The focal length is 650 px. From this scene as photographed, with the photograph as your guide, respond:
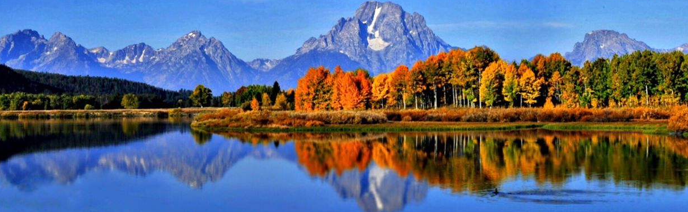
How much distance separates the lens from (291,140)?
182 feet

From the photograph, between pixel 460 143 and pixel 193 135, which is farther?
pixel 193 135

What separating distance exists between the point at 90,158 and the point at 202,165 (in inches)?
359

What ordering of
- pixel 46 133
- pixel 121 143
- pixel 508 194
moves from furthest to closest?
pixel 46 133 → pixel 121 143 → pixel 508 194

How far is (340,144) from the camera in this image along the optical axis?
49.2 m

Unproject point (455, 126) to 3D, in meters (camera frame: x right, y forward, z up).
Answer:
(11.01, 64.10, -2.05)

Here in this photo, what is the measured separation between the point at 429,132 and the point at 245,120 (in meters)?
22.9

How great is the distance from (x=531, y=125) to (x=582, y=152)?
26429 mm

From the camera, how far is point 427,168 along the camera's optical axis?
111ft

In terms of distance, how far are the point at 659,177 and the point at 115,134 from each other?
57.3m

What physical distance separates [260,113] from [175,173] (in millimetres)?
40630

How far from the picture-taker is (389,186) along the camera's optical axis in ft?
94.0

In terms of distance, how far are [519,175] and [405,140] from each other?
70.6ft

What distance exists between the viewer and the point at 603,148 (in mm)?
42393

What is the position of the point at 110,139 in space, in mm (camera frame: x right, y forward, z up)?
(-22329, 62549, -3232)

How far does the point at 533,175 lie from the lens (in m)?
30.5

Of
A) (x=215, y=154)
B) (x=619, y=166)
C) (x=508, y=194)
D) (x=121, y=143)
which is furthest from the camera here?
(x=121, y=143)

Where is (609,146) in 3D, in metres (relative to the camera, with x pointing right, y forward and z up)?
(17.94, 43.88, -2.74)

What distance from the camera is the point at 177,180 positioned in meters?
33.0

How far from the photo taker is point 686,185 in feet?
89.3

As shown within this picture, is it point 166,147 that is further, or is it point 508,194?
point 166,147

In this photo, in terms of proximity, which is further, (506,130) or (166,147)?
(506,130)

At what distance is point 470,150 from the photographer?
140 feet
